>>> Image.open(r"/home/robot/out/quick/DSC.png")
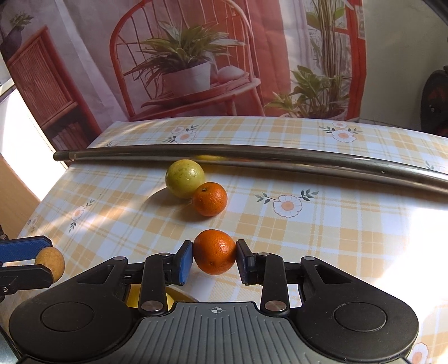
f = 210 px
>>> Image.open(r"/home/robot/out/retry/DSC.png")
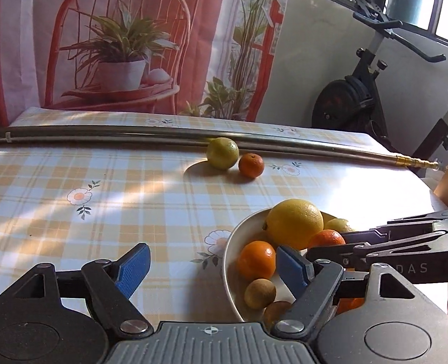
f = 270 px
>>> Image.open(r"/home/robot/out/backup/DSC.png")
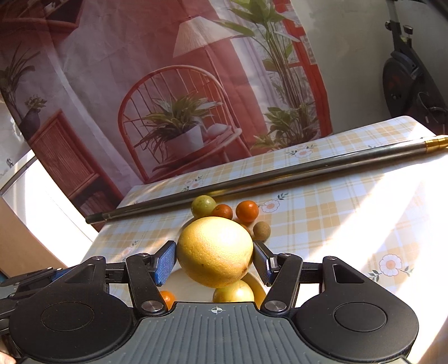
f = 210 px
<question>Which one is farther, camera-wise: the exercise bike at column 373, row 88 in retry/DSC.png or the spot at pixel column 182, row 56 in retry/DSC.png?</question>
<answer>It's the exercise bike at column 373, row 88 in retry/DSC.png.</answer>
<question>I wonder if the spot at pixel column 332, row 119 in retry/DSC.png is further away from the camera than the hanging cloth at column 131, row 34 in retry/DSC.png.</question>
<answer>Yes.</answer>
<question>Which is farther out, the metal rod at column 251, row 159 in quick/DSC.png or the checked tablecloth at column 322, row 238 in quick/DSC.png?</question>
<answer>That would be the metal rod.</answer>
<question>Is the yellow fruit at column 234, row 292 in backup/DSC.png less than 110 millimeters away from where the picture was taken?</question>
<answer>No.</answer>
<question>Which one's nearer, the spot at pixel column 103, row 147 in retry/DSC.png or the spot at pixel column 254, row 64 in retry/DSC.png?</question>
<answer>The spot at pixel column 103, row 147 in retry/DSC.png is closer to the camera.</answer>
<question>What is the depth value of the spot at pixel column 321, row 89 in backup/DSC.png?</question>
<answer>798 millimeters, roughly.</answer>
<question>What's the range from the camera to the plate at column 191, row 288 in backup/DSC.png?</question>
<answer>The depth is 275 millimeters.</answer>
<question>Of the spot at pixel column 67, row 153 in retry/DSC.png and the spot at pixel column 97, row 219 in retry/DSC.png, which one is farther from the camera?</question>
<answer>It's the spot at pixel column 67, row 153 in retry/DSC.png.</answer>
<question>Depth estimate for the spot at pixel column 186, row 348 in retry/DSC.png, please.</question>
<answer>Roughly 52 millimeters.</answer>
